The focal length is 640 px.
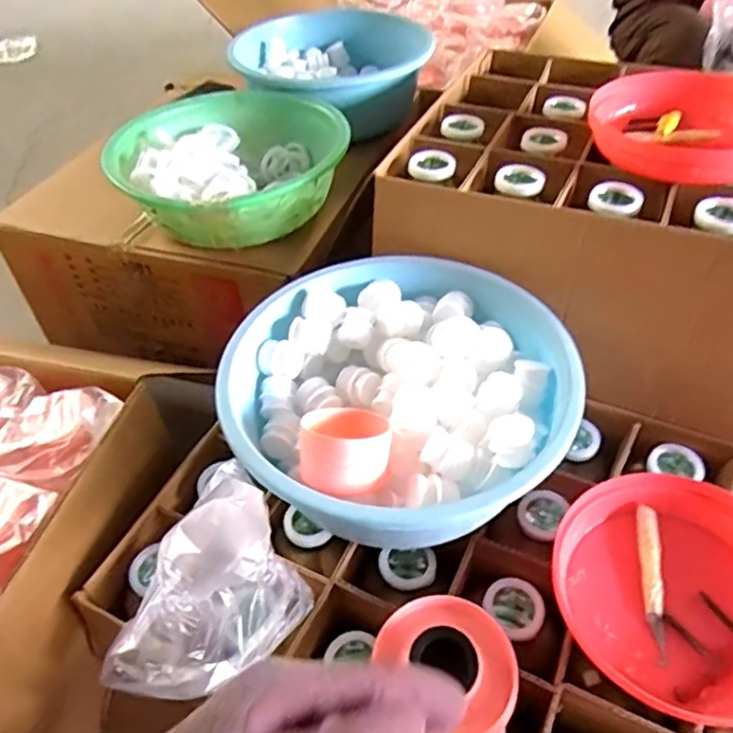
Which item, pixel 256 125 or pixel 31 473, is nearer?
pixel 31 473

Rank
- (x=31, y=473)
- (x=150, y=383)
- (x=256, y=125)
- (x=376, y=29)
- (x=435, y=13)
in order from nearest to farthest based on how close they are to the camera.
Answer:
(x=31, y=473)
(x=150, y=383)
(x=256, y=125)
(x=376, y=29)
(x=435, y=13)

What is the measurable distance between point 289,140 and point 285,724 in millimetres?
993

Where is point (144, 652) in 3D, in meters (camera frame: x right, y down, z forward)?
(-0.187, 0.241, 0.536)

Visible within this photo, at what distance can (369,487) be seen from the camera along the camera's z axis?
608 mm

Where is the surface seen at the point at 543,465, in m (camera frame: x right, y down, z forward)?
(0.160, 0.090, 0.576)

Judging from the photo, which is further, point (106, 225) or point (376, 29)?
point (376, 29)

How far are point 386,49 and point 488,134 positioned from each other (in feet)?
1.920

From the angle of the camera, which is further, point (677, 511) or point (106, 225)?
point (106, 225)

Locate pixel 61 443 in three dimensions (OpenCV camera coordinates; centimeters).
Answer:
(-33.4, 8.4, 69.6)

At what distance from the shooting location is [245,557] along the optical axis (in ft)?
1.605

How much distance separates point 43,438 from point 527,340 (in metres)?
0.550

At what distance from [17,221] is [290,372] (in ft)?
1.980

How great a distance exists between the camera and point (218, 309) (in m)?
1.006

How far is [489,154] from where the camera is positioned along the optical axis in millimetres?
842

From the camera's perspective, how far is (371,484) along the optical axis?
0.608 metres

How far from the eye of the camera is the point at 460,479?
1.987ft

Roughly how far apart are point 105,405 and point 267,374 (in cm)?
18.6

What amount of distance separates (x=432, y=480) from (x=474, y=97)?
69.9cm

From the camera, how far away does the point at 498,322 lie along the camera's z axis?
758mm

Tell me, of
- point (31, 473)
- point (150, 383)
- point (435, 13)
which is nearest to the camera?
point (31, 473)

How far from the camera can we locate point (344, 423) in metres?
0.659

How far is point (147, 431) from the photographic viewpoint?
730 millimetres
